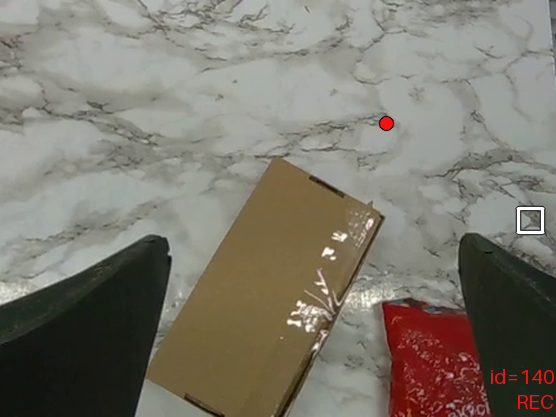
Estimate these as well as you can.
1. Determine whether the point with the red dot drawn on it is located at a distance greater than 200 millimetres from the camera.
yes
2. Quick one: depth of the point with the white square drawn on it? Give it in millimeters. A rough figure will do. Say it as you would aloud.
four hundred thirty-seven millimetres
